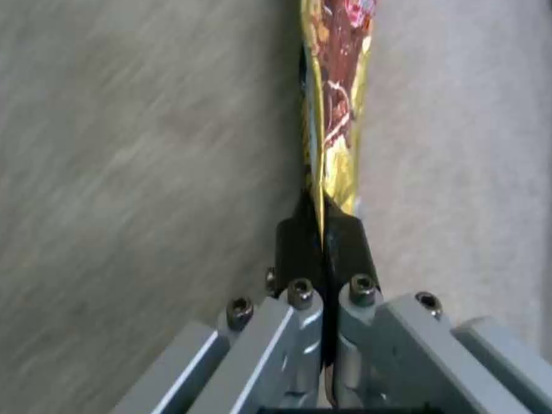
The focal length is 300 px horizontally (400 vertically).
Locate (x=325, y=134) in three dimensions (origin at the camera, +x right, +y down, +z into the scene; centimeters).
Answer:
(2.2, -2.4, 13.3)

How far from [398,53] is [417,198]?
0.085 metres

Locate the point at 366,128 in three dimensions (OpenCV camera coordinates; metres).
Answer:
(0.057, -0.037, 0.187)

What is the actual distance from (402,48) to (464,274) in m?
0.142

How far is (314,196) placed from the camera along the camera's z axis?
0.127 meters

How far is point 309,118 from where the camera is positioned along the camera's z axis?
0.440 ft

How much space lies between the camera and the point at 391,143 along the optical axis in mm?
199

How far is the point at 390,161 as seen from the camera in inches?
7.69

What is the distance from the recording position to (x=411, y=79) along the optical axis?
231mm

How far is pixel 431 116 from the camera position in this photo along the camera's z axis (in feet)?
0.789

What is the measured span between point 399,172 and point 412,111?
4.7 cm

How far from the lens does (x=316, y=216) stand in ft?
0.404

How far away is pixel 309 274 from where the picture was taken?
10.0 centimetres

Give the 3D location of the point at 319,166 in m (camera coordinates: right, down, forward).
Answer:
(0.018, -0.013, 0.126)

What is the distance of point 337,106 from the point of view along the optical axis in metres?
0.137
